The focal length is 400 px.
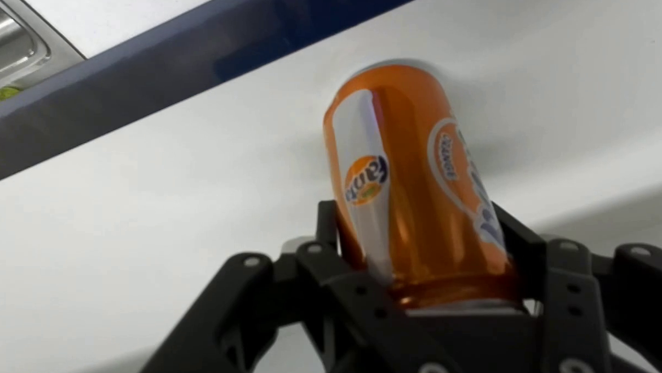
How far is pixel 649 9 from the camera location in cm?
16.9

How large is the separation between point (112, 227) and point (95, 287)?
0.248 feet

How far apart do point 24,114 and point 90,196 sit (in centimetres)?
5.9

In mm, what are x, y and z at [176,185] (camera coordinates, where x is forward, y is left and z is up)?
(203, 78, 0)

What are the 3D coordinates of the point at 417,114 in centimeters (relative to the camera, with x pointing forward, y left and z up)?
(15.0, -3.3, 2.7)

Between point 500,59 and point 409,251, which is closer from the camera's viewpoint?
point 409,251

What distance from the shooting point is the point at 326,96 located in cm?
17.5

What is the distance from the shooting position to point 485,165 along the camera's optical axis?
23.8 centimetres

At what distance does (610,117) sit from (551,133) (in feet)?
0.110

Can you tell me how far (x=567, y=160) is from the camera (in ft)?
0.825

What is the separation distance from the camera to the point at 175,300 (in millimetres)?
299

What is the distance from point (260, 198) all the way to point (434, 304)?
129 mm

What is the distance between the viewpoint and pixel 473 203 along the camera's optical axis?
0.134 m

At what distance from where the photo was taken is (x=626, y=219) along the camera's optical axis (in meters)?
0.338

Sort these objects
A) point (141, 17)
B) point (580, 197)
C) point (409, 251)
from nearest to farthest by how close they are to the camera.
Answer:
point (409, 251) < point (580, 197) < point (141, 17)

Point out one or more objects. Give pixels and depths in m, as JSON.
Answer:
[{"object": "sink", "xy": [64, 57], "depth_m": 0.821}, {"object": "shelf", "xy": [171, 248], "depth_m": 0.246}]

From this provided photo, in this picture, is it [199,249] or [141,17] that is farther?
[141,17]

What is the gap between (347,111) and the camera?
0.531 feet
